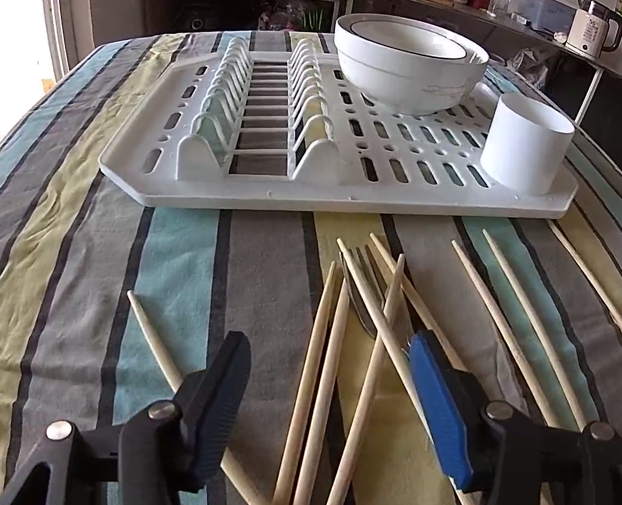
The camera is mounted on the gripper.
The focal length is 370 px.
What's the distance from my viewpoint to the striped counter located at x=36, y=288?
172mm
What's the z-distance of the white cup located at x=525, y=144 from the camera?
230mm
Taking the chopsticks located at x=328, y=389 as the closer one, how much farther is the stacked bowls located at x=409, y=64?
111mm
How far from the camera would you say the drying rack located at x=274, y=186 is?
233mm
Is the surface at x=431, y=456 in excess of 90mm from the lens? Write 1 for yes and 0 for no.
1
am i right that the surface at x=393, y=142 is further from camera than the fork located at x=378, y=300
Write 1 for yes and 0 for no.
1
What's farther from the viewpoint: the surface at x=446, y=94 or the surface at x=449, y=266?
The surface at x=446, y=94
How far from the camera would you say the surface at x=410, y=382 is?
151mm
